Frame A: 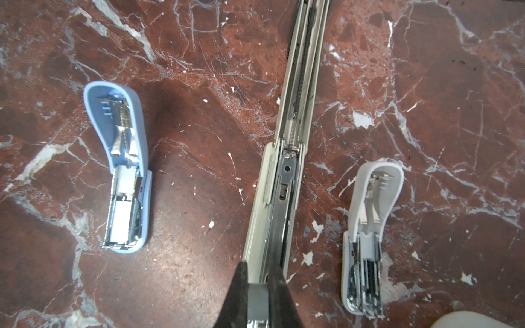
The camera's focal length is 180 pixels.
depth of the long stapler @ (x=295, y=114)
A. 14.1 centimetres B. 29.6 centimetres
A.
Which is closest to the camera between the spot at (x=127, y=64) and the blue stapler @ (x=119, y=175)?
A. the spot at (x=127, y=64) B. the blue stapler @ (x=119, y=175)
B.
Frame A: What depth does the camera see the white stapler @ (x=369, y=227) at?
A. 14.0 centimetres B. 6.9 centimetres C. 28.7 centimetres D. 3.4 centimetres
A.
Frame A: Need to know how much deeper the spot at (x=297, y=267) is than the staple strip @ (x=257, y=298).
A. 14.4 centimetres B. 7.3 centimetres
B.
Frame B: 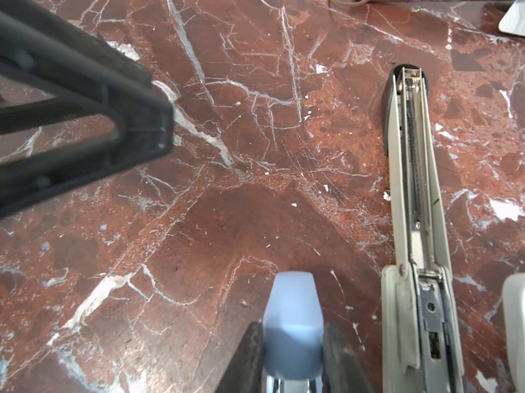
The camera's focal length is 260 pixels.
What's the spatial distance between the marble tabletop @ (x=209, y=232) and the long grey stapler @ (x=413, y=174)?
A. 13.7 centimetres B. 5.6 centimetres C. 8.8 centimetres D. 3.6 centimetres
A.
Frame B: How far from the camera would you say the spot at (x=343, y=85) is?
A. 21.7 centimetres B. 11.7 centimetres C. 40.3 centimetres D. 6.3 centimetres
A.
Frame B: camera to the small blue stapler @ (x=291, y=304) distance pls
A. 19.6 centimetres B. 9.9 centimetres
B.
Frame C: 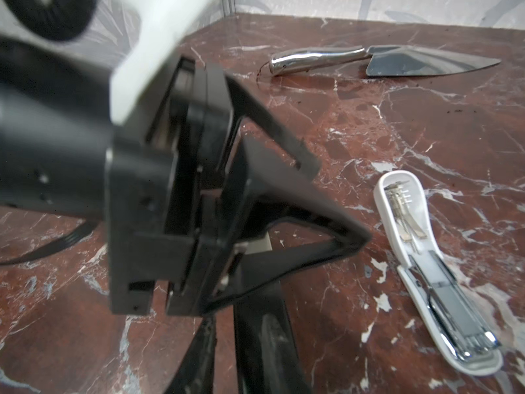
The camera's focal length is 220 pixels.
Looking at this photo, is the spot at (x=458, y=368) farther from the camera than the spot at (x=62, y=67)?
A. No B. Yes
B.
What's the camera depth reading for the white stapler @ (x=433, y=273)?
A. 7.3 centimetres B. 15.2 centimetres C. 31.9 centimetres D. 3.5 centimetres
B.
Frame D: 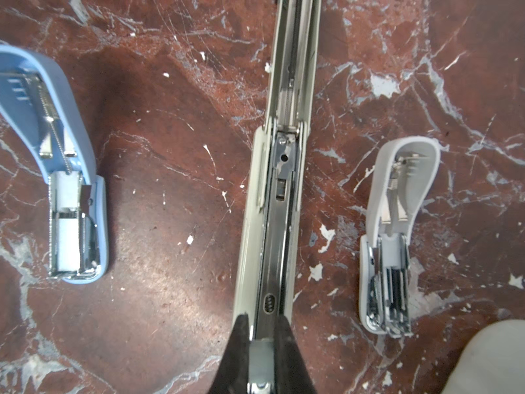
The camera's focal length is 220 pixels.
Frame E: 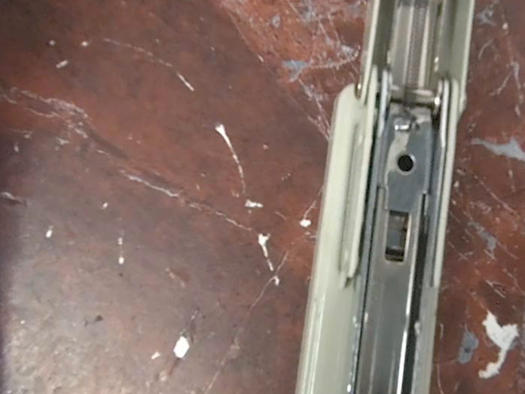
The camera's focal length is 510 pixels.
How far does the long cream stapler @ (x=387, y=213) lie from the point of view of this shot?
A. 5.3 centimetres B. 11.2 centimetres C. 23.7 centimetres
B.
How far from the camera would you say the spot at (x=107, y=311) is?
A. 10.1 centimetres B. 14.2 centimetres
B.
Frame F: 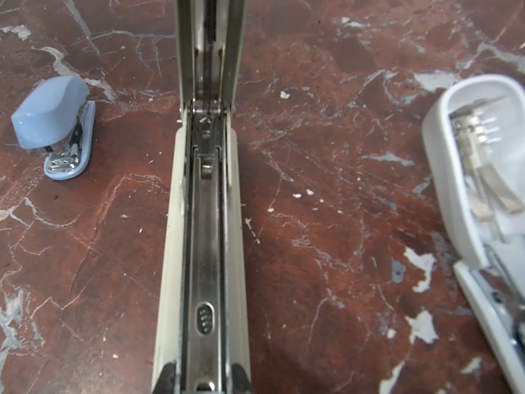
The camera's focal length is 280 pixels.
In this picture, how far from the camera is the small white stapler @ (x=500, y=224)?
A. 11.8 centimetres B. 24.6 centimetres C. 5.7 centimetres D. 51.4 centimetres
A.
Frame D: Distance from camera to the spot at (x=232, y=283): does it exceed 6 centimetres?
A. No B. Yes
B.
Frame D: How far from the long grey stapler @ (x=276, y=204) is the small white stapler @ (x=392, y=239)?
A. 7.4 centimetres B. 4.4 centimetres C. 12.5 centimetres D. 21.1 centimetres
A.
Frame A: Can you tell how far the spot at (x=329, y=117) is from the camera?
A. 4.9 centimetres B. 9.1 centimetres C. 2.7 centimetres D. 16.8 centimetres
D.
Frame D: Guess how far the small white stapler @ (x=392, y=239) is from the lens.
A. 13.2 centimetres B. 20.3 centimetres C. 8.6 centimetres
A.
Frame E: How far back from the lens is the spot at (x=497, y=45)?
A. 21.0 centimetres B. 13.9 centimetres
B.
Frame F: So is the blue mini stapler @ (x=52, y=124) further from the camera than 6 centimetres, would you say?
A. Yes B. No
A.
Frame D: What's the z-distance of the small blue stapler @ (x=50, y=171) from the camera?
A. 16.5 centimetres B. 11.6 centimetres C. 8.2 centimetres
B.
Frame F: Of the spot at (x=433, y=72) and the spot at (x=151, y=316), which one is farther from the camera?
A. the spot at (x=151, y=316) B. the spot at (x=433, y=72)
B.
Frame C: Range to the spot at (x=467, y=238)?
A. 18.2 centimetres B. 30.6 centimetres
A.
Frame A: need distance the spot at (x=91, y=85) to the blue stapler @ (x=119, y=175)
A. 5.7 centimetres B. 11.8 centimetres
A.
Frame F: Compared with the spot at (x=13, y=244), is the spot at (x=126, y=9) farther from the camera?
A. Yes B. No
A.
